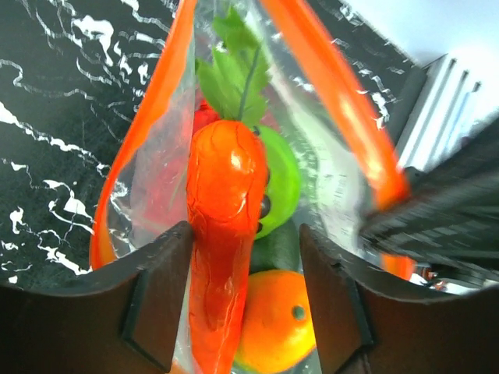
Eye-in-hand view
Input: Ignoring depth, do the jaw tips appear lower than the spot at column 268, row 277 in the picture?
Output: no
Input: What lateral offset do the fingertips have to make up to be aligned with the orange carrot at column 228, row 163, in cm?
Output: left 0.8 cm
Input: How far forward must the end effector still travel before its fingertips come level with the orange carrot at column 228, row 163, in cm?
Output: 1.4 cm
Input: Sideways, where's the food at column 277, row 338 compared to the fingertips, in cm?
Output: right 1.7 cm
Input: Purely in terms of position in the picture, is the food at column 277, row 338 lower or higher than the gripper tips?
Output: lower
